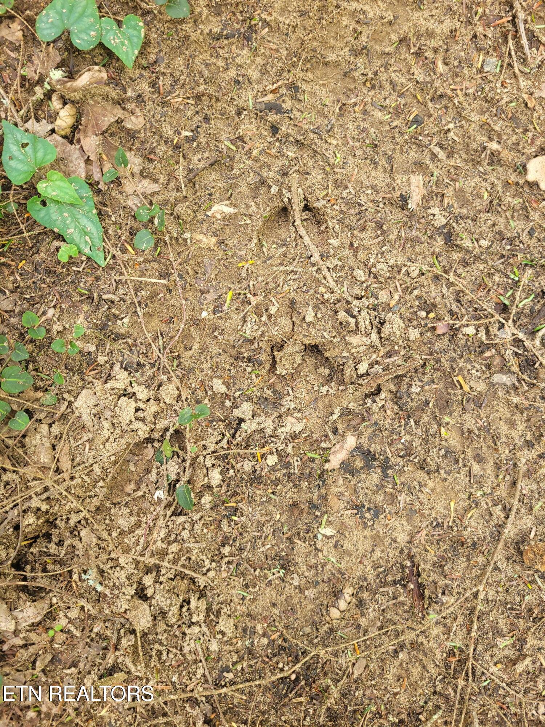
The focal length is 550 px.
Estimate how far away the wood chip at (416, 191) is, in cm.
59.6
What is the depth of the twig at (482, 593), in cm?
53.8
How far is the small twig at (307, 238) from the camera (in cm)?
49.9
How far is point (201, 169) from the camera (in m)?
0.599
